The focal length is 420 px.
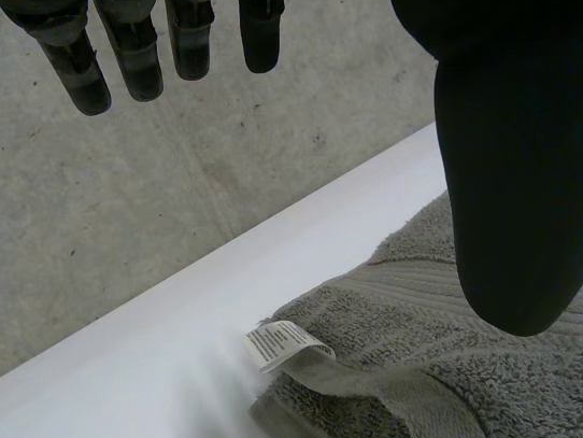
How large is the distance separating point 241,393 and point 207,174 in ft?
1.416

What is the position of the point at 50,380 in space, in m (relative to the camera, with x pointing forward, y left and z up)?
(0.447, 0.266, -0.178)

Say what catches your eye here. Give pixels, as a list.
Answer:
- white label (285,344)
- towel (534,411)

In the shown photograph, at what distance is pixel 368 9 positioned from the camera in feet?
2.470

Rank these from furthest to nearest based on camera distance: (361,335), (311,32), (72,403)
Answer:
(311,32) → (72,403) → (361,335)

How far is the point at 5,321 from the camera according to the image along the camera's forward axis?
1.793 feet

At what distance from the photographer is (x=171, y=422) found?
0.904 feet

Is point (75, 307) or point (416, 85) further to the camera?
point (416, 85)

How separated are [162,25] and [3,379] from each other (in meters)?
0.533

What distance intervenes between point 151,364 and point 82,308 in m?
0.278

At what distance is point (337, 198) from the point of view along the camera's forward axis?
2.006ft

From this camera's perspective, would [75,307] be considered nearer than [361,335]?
No

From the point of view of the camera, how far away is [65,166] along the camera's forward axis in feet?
1.859

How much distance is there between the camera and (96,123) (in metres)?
0.580

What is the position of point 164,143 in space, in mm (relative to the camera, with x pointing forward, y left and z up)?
(620, 188, 111)

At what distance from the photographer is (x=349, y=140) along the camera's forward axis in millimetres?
752

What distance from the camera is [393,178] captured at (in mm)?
585

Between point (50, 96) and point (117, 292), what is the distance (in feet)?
0.933
